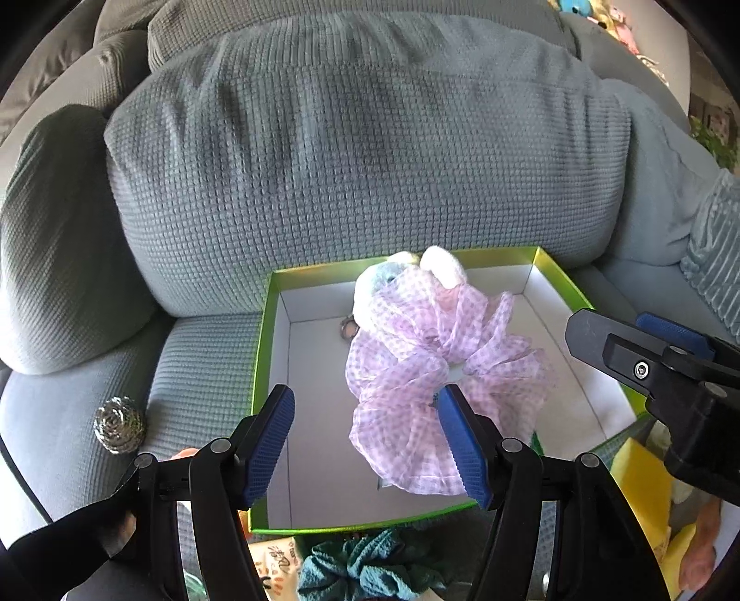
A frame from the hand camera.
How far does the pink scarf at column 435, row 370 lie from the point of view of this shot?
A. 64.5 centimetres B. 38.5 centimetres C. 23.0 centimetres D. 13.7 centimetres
D.
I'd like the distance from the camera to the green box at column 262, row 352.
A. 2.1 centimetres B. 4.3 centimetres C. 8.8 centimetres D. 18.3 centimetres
D.
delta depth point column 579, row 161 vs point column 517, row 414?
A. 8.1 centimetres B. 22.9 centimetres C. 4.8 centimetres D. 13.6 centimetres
A.
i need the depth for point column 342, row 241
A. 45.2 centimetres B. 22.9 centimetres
B.
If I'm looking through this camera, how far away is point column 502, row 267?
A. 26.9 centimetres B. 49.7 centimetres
A.
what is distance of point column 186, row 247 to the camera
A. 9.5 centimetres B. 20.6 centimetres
B.
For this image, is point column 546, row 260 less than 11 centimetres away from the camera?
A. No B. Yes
A.
